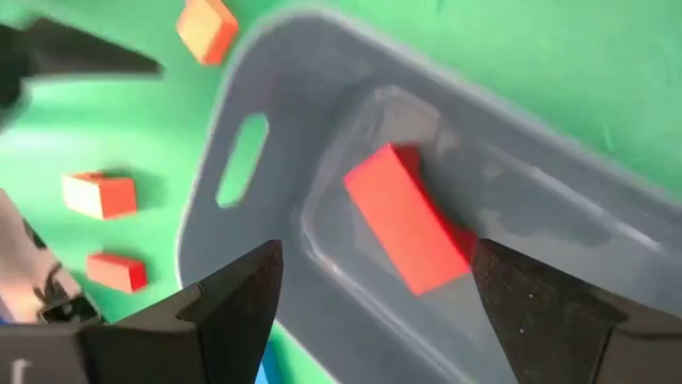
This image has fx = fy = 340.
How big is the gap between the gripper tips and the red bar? 0.040 metres
